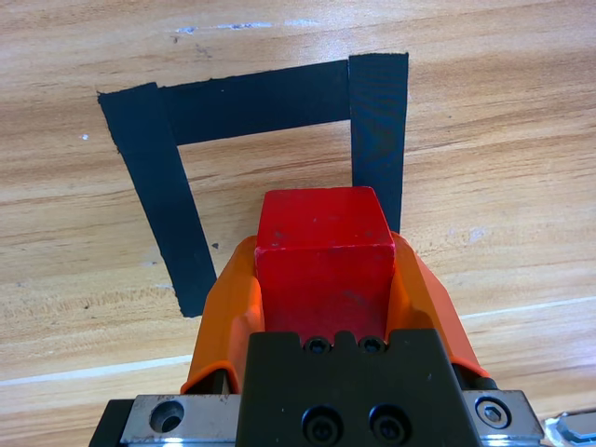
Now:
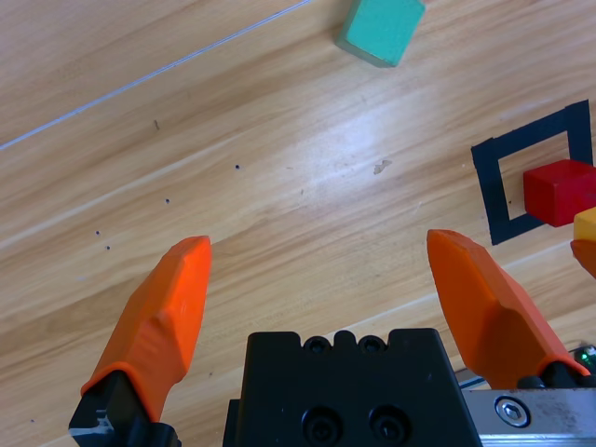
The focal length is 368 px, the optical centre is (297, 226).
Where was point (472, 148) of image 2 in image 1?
[101, 98]
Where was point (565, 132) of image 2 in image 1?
[347, 124]
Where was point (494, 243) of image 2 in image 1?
[185, 314]
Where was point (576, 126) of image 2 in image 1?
[375, 115]
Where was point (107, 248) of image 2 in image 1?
out of view
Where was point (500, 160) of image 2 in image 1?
[183, 149]
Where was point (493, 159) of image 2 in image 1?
[164, 141]
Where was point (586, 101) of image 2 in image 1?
[403, 59]
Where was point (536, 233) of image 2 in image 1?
hidden
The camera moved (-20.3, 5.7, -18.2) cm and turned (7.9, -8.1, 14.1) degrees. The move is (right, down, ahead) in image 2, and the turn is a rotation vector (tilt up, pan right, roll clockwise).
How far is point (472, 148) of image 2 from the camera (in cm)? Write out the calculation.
Match in image 1: (101, 98)
Lens distortion: small
With the camera's turn undone = (101, 98) rotated by (-7.9, 8.1, -14.1) degrees = (151, 199)
Parallax in x = 151 - 472 = -321 px
Pixels from centre = 151 - 297 = -146 px
Depth = (focal length * move right - pixels from centre * move ahead) / parallax = (368 * (-20.3) - (-146) * (-18.2)) / (-321) = (-7470.4 - 2657.2) / (-321) = -10127.6 / (-321) = 31.6 cm
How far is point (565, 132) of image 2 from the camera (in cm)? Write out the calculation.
Match in image 1: (347, 124)
Lens distortion: small
With the camera's turn undone = (347, 124) rotated by (-7.9, 8.1, -14.1) degrees = (378, 159)
Parallax in x = 378 - 565 = -187 px
Pixels from centre = 378 - 297 = 81 px
Depth = (focal length * move right - pixels from centre * move ahead) / parallax = (368 * (-20.3) - 81 * (-18.2)) / (-187) = (-7470.4 - (-1474.2)) / (-187) = -5996.2 / (-187) = 32.1 cm
